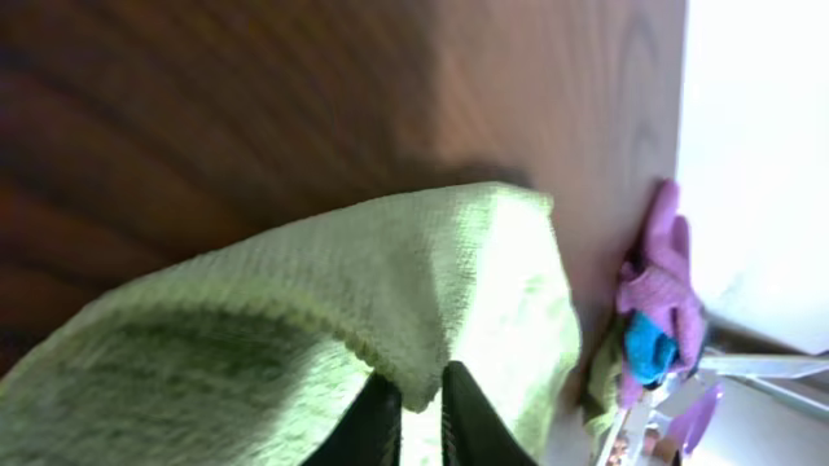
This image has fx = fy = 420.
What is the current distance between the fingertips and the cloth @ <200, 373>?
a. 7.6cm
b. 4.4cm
b
